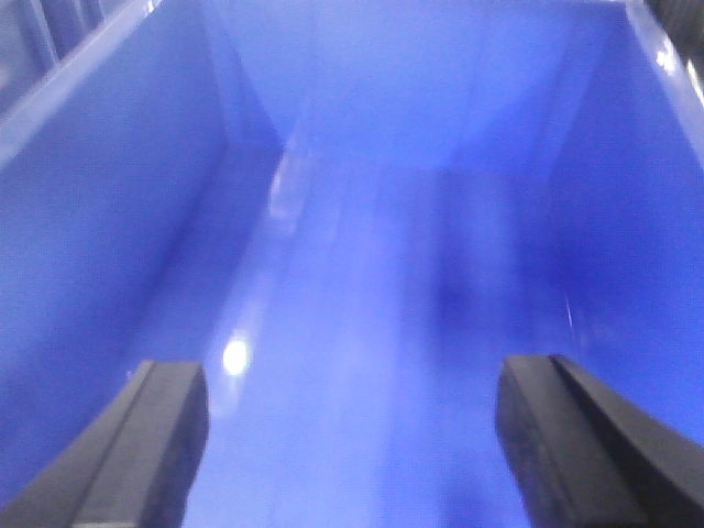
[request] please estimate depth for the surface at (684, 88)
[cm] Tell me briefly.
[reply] The surface at (684, 88) lies at roughly 31.9 cm from the camera.
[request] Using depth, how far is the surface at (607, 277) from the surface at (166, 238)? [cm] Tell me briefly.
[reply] The distance of the surface at (607, 277) from the surface at (166, 238) is about 30.9 cm.
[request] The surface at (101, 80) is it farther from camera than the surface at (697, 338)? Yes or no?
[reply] Yes
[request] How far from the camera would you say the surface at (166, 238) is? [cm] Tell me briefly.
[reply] The distance between the lens and the surface at (166, 238) is 40.8 cm.
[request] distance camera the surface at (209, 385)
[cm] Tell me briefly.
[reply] The distance from the camera to the surface at (209, 385) is 34.5 cm.
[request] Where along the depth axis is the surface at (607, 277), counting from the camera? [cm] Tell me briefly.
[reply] The surface at (607, 277) appears at a camera distance of 35.4 cm.
